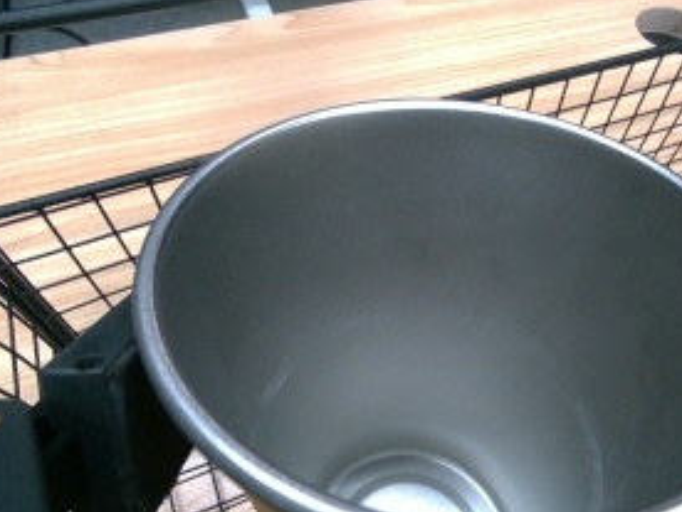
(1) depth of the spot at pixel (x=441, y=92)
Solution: Roughly 10.7 in.
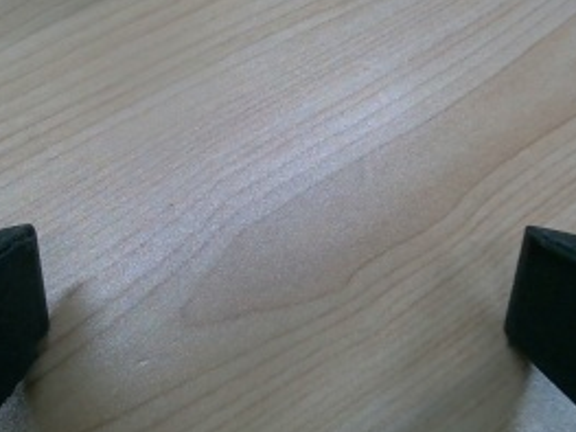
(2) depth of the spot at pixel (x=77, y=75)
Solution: Roughly 4.7 in.
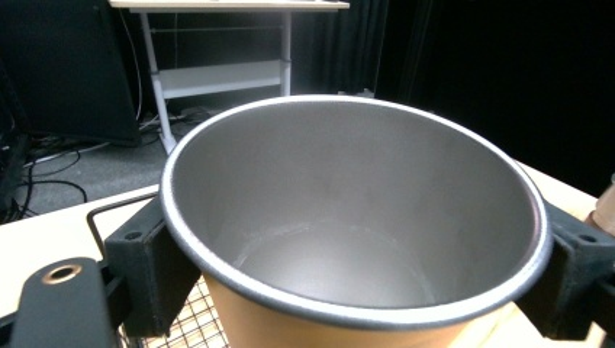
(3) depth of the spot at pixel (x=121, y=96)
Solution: Roughly 53.6 in.
